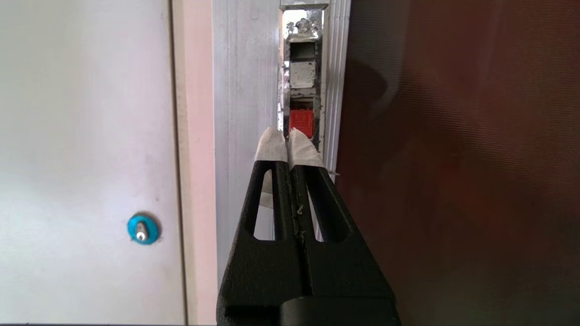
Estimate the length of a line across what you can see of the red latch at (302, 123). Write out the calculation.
True size: about 1.2 cm
Endpoints: (289, 123), (313, 123)
Size in the image = 313 - 289 = 24 px
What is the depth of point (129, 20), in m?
0.26
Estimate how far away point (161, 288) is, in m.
0.33
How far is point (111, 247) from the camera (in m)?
0.32
